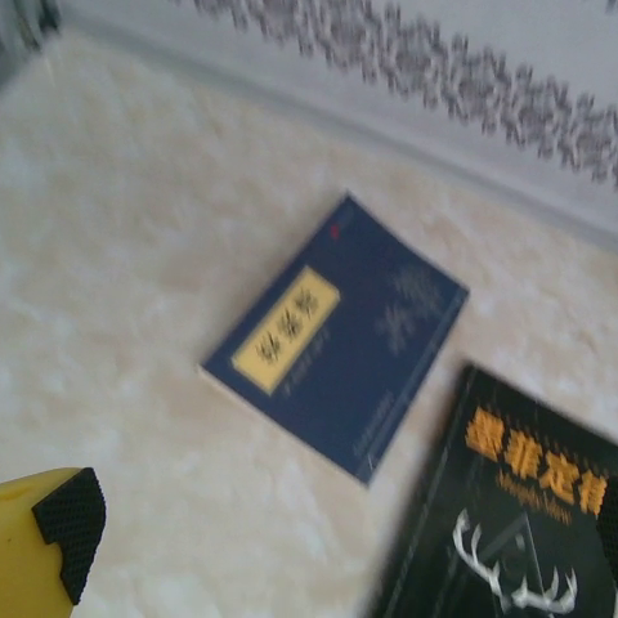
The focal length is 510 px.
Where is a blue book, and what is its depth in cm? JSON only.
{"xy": [337, 328], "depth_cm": 36.1}
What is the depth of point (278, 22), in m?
0.423
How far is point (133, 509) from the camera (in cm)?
28.2
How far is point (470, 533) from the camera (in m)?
0.318
